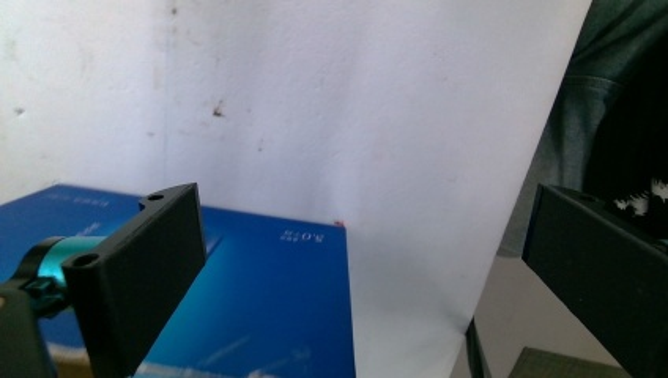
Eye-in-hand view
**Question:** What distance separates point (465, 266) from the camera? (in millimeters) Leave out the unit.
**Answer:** 320

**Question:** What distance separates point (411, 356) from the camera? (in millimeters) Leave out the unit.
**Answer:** 358

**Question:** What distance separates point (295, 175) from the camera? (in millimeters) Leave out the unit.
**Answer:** 288

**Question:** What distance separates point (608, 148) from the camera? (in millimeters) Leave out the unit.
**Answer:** 377

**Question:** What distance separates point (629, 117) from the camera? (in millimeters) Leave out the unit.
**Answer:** 361

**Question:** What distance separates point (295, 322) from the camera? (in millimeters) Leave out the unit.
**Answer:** 183

